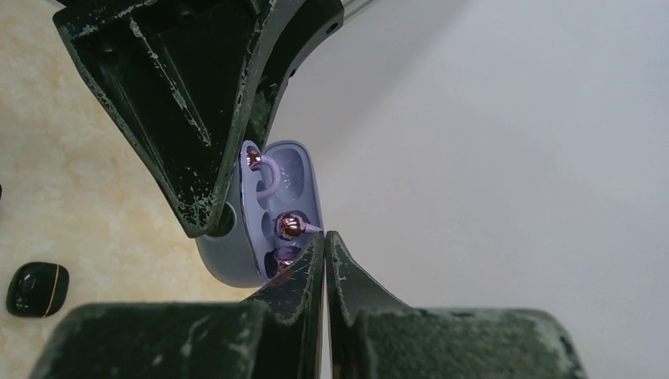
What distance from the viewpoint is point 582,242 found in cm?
48.8

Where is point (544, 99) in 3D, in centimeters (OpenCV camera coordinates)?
(33.4, -14.7, 53.7)

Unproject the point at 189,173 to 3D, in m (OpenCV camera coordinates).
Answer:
(-0.055, -0.007, 0.129)

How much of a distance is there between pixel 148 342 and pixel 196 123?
107mm

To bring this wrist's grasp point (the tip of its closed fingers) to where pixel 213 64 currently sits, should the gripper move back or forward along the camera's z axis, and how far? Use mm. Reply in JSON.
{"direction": "back", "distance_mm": 25}

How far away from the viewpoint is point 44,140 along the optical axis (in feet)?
1.328

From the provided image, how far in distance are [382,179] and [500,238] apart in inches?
8.89

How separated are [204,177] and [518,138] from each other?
1.798ft

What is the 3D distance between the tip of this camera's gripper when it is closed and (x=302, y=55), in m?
0.092

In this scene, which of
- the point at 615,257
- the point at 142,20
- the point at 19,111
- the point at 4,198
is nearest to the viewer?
the point at 142,20

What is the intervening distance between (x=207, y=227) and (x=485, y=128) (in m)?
0.548

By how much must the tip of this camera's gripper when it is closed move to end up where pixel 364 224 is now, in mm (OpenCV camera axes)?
(61, 42, 502)

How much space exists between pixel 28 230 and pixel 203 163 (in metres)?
0.360

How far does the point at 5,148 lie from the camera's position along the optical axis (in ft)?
1.207

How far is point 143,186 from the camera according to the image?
496mm

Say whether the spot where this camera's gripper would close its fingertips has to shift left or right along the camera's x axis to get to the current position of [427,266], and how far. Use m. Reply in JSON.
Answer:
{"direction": "right", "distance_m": 0.164}

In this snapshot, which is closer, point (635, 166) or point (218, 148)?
point (218, 148)

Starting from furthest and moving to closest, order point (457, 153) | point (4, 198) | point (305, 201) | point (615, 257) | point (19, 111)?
point (457, 153), point (615, 257), point (19, 111), point (4, 198), point (305, 201)

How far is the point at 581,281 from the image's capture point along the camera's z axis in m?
0.482

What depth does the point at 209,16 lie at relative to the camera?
121mm

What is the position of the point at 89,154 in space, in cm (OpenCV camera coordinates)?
(-32.4, -4.9, 44.5)

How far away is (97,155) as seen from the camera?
1.491 ft

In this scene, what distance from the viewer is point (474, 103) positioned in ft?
1.925

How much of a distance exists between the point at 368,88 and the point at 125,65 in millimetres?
606

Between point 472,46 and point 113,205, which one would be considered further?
point 472,46

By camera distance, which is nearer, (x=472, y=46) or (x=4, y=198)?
(x=4, y=198)

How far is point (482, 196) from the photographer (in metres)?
0.560
